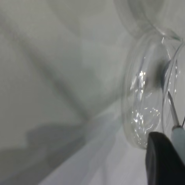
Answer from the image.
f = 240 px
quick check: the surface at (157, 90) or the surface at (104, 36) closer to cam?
The surface at (104, 36).

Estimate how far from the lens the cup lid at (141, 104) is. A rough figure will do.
186 millimeters.

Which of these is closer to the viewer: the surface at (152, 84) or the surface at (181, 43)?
The surface at (152, 84).

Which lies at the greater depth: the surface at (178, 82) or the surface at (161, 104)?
The surface at (178, 82).

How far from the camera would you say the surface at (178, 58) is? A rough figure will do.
249 millimeters.

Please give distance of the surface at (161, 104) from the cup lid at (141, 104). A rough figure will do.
47 millimeters.

